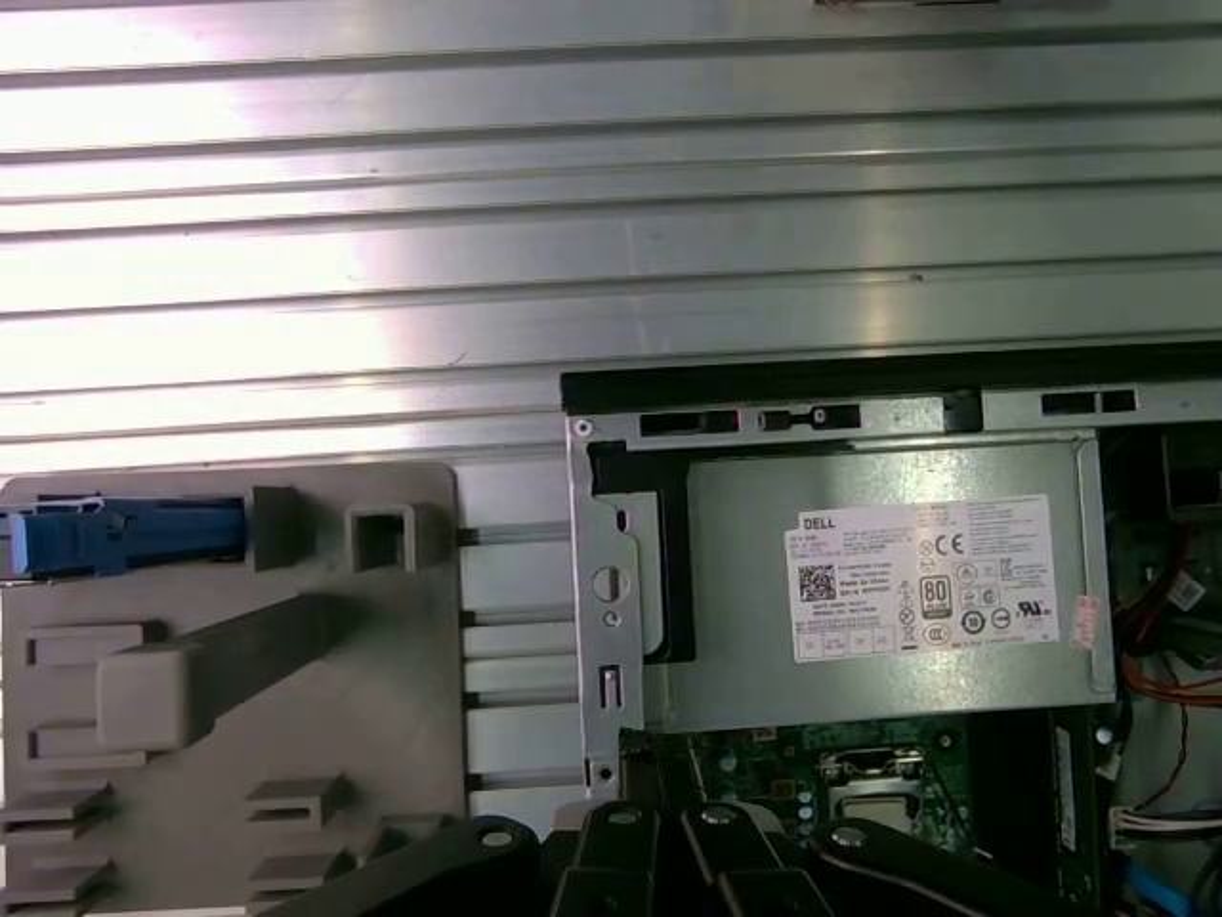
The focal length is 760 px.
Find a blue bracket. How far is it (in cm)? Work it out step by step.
Position in the image: (90, 535)
Edge pixels: (122, 500), (126, 571)
Size in pixels = √((126 − 122)² + (571 − 500)²) = 71 px
True size ≈ 2.3 cm
Distance from the camera = focal length × true size / size in pixels = 760 × 2.3 / 71 = 24.6 cm
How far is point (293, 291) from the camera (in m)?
0.373
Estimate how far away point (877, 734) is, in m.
0.354
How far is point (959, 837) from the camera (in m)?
0.349
